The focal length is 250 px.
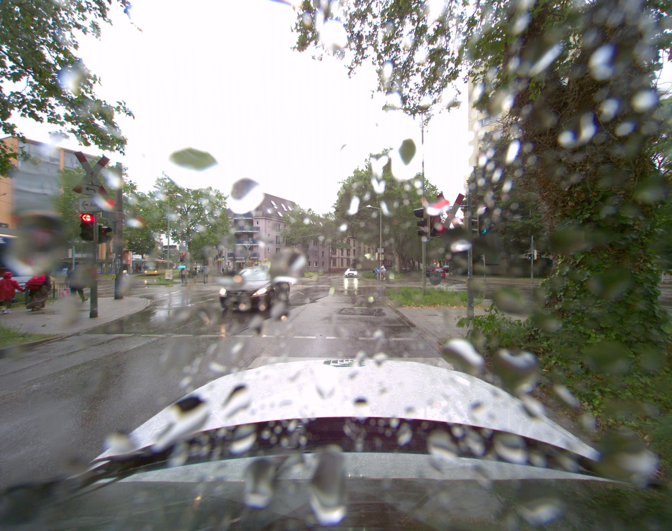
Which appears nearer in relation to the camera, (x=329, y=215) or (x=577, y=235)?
(x=577, y=235)

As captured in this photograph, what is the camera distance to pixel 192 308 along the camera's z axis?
30.0ft

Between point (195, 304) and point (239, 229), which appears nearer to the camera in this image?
point (195, 304)

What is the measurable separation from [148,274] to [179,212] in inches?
532

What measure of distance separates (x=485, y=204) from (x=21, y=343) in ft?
34.6

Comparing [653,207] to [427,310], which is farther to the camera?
[653,207]

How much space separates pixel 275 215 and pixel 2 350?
5394 cm

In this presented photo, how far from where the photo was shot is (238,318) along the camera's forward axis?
842cm

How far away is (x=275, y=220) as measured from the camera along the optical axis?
5609 cm

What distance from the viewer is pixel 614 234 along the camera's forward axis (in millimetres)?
24080

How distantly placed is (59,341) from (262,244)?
49.7m

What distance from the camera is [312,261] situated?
66.9 metres

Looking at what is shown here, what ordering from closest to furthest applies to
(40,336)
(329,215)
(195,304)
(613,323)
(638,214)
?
(40,336) → (613,323) → (195,304) → (638,214) → (329,215)

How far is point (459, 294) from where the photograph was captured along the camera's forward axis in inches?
397

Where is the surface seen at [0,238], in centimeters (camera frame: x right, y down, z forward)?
(-1376, -100, 1016)

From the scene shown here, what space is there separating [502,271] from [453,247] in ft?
120

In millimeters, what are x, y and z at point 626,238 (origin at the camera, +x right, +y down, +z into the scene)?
(24922, -2207, 21910)

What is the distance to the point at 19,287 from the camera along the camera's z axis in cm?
893

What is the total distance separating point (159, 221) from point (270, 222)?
24992mm

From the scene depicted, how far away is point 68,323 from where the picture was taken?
6.99 metres

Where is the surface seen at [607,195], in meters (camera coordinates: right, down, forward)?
(24.33, -6.12, 22.89)

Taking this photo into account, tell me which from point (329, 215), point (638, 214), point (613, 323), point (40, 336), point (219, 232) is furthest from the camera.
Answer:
point (329, 215)

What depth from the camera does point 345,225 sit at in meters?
39.1
